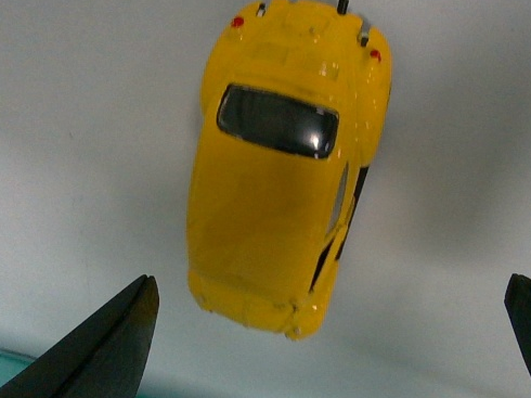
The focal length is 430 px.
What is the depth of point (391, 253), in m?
0.139
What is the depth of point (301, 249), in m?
0.096
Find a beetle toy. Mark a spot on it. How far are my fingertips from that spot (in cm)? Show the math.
Where the fingertips would meet: pixel (323, 278), depth ≈ 10.2 cm
Beetle toy: pixel (281, 170), depth ≈ 8.8 cm
Ahead = object depth − fingertip depth = 8.8 − 10.2 = -1.4 cm
Right of the fingertips ≈ -1.0 cm
Down from the fingertips ≈ -2.5 cm
Straight-line distance = √(ahead² + right² + down²) = √((-1.4)² + (-1.0)² + (-2.5)²) = 3.0 cm
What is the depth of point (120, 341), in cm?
8.1
